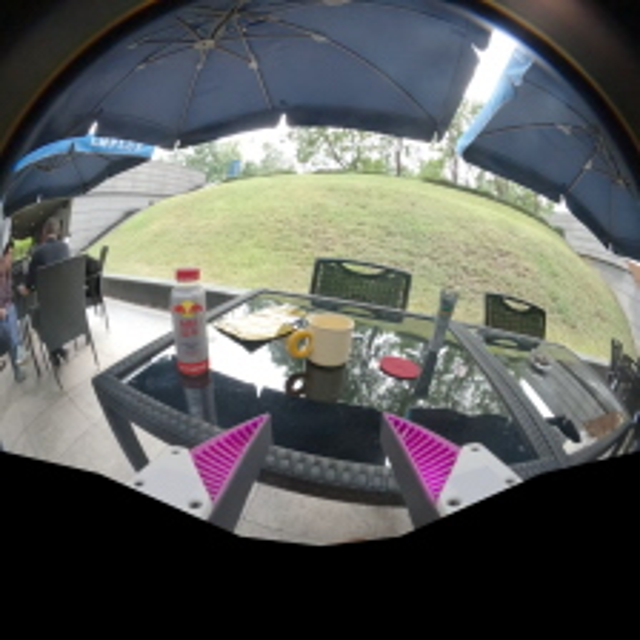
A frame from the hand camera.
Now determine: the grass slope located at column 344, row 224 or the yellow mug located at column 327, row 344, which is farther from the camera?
Looks like the grass slope.

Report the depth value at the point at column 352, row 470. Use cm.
About 23.7 centimetres from the camera.

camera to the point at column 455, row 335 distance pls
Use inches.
Estimated at 29.1 inches.

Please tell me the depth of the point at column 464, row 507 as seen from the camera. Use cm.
It's roughly 5.6 centimetres from the lens.

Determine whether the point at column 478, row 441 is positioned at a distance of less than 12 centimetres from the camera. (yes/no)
no

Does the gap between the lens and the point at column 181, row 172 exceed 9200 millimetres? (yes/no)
no

